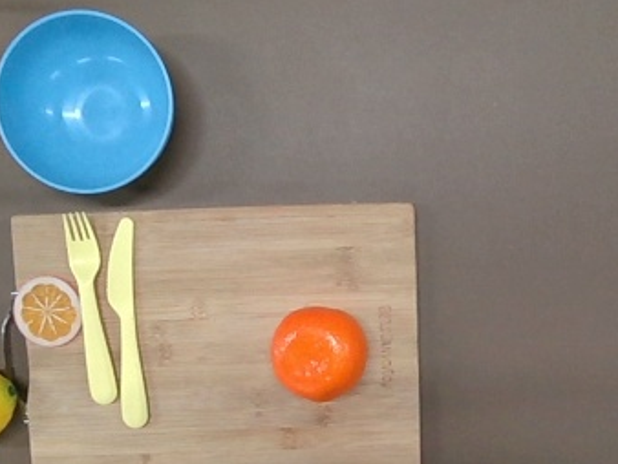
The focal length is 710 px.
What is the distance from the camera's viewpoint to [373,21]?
23.09 inches

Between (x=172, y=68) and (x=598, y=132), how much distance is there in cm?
35.2

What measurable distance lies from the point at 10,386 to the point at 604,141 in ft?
1.737

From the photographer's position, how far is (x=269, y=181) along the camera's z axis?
59.5 centimetres

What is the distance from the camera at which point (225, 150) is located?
1.961 ft

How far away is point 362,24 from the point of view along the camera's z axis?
0.587 meters

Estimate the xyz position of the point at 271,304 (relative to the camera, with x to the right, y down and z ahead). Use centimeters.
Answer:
(-3.0, 6.0, 58.3)

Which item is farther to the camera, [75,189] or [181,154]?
[181,154]

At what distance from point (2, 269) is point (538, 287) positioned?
0.449m

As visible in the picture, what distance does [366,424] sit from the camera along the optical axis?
0.578 metres

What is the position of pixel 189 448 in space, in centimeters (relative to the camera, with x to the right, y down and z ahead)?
(-10.0, 18.3, 59.2)

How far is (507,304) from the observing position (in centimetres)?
57.9

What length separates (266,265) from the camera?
58.3cm

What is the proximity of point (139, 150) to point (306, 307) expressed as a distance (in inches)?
7.23

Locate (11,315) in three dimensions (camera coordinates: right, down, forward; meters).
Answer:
(-0.248, 0.071, 0.612)

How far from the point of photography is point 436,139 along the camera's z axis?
583 millimetres

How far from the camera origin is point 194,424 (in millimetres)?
591

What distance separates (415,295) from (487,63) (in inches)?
7.77

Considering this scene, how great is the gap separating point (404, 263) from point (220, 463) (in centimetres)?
22.8
